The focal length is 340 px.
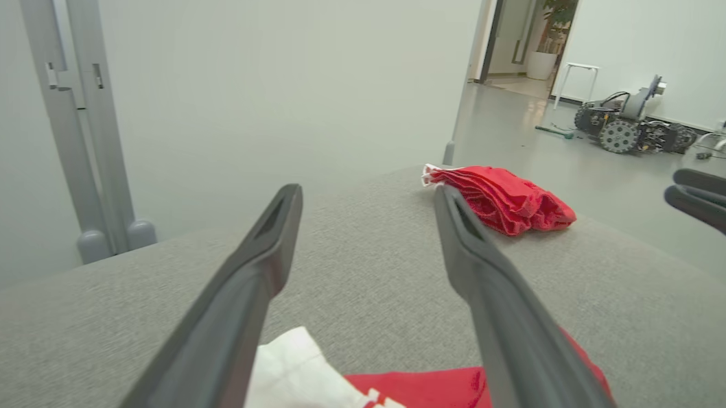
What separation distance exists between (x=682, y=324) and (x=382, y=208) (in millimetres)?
311

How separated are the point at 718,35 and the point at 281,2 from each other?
10.643 feet

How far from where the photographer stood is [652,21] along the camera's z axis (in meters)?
2.483

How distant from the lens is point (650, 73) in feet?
8.510

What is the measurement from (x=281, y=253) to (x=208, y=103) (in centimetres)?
56.2

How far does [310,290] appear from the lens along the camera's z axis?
0.284 meters

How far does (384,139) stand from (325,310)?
2.239 ft

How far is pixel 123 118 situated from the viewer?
19.11 inches

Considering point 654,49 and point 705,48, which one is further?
point 654,49

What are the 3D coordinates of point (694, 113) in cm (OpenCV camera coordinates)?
(254.4, -68.9, 245.7)

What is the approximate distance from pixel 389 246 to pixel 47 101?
1.622 ft

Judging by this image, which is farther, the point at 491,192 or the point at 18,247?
the point at 18,247

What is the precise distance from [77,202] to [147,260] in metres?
0.311

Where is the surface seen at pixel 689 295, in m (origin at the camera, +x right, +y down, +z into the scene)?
(0.331, 0.093, 0.338)

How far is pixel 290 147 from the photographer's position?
0.706 metres

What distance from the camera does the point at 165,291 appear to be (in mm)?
269

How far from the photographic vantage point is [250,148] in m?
0.646

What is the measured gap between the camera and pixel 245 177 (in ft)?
2.179

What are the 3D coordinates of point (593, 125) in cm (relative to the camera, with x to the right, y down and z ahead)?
(187.8, -63.8, 268.3)

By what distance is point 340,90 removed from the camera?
2.395ft

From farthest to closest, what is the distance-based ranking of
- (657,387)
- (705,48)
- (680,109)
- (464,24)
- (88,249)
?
(680,109)
(705,48)
(464,24)
(88,249)
(657,387)

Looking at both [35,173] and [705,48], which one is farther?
[705,48]

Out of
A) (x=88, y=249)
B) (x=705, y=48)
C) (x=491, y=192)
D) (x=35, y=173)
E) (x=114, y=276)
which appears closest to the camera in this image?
(x=114, y=276)
